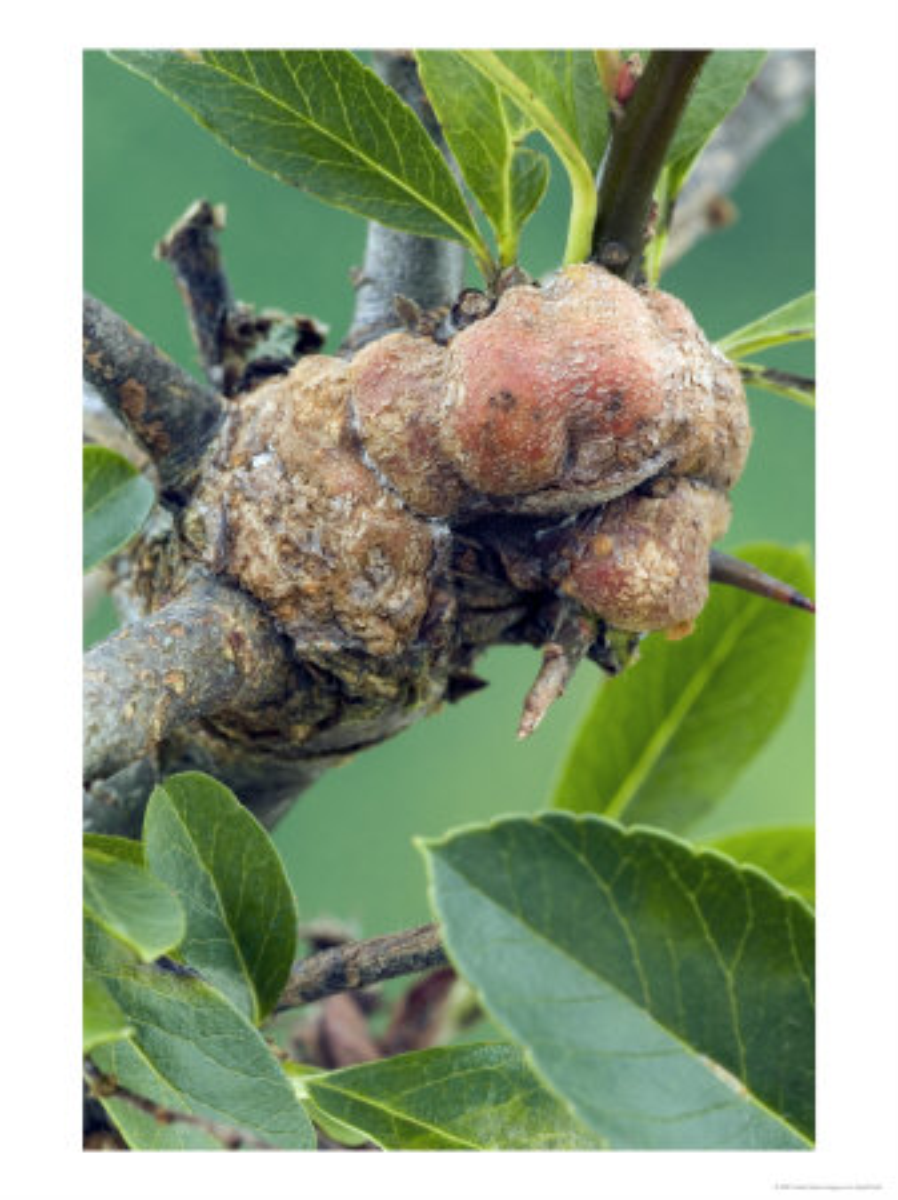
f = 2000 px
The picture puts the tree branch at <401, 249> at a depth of 245mm.
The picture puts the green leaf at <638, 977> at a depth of 175mm.
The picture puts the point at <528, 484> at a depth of 206mm.
